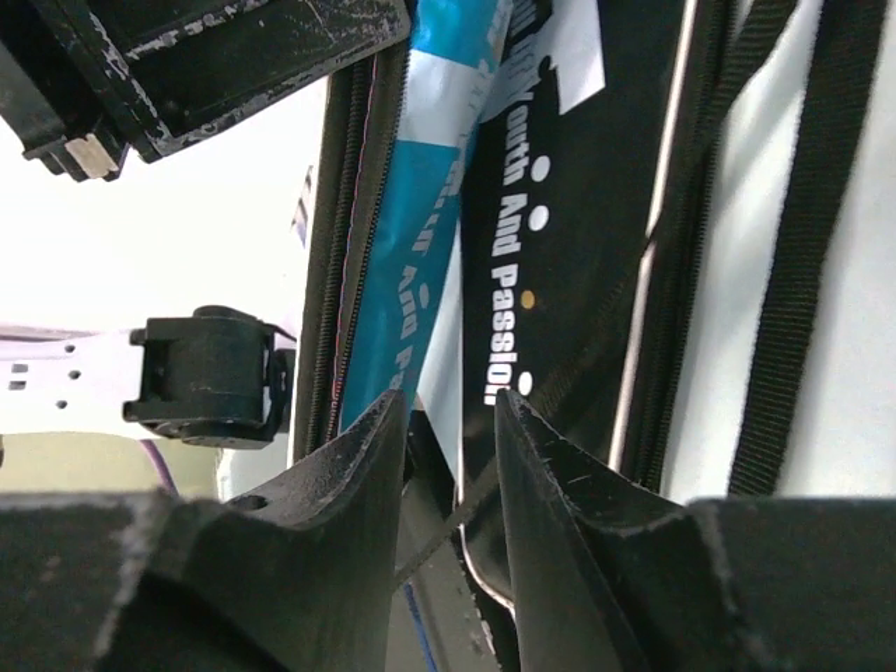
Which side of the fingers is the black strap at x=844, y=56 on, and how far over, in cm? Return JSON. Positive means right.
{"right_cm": 11.7}
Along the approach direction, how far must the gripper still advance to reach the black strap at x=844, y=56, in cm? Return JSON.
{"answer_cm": 8.4}
